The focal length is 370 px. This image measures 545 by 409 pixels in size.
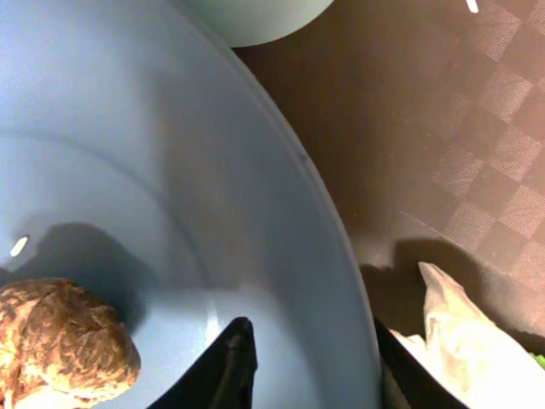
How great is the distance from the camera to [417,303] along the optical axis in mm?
111

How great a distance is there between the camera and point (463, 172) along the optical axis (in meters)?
0.102

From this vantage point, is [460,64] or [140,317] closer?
[460,64]

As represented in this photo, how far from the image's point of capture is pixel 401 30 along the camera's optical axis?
9.8 cm

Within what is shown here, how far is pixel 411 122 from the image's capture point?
0.101 m

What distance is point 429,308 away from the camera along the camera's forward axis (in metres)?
0.094

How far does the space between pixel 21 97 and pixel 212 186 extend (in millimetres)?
56

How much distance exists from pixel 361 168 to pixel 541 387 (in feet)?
0.230

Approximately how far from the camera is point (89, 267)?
117mm

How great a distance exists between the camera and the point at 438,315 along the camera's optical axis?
0.092 meters

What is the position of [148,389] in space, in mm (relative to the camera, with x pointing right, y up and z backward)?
(-39, -58, -119)

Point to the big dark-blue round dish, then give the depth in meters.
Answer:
(143, 170), 0.106 meters

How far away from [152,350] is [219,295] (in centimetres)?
2.9

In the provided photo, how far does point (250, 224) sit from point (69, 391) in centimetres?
6.2

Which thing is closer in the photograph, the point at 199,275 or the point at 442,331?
the point at 442,331

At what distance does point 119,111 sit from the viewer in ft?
0.324

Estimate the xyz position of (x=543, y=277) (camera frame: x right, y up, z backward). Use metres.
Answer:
(0.083, -0.023, -0.106)
